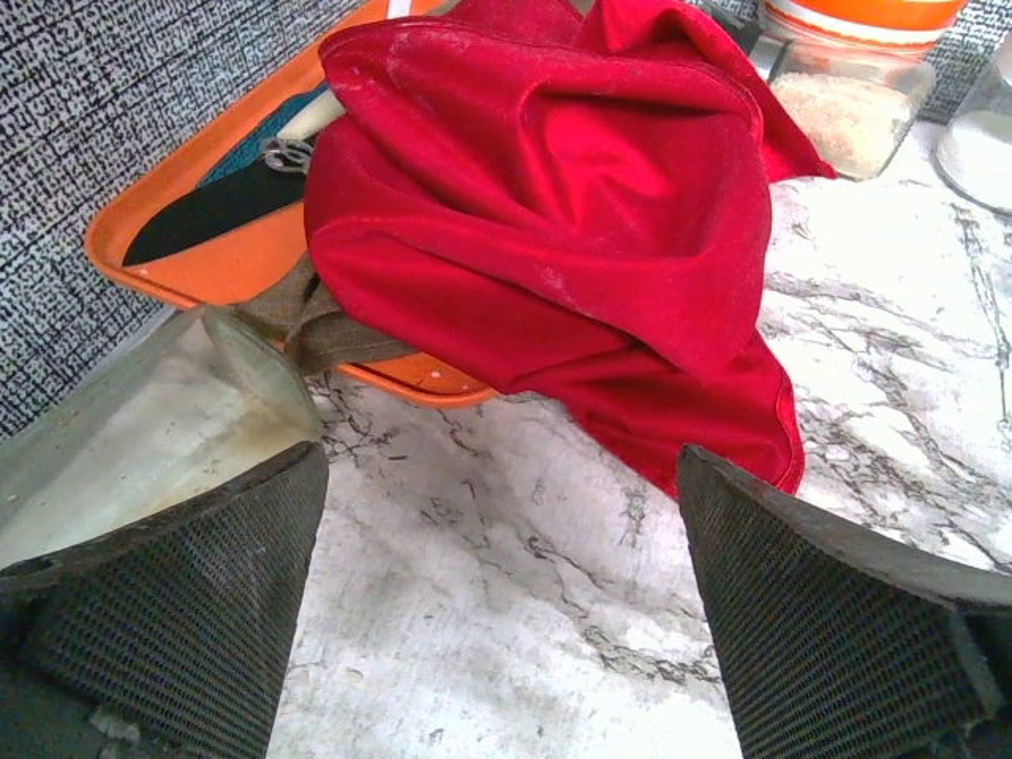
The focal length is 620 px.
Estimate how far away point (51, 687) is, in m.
0.061
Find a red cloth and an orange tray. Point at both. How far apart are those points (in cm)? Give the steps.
Red cloth: pixel (554, 220), depth ≈ 25.8 cm
Orange tray: pixel (237, 269), depth ≈ 29.2 cm
Difference in the image plane ≈ 14.8 cm
Depth difference = 29.2 - 25.8 = 3.4 cm
Straight-line distance = √(difference in the image plane² + depth difference²) = √(14.8² + 3.4²) = 15.2 cm
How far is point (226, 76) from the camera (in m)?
0.338
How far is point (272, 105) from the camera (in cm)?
36.3
